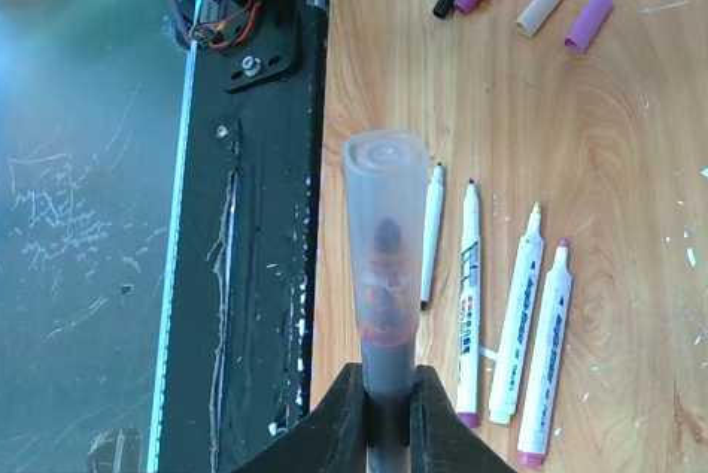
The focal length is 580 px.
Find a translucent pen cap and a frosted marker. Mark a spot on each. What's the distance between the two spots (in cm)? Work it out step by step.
Translucent pen cap: at (383, 160), depth ≈ 8.4 cm
Frosted marker: at (506, 384), depth ≈ 28.0 cm
Difference in the image plane ≈ 7.6 cm
Depth difference = 28.0 − 8.4 = 19.6 cm
Distance = √(difference in the image plane² + depth difference²) = √(7.6² + 19.6²) = 21.0 cm
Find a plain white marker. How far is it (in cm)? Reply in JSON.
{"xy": [470, 305], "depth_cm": 29.7}
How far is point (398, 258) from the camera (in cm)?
9.5
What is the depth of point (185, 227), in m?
0.424
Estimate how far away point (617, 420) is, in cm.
26.2
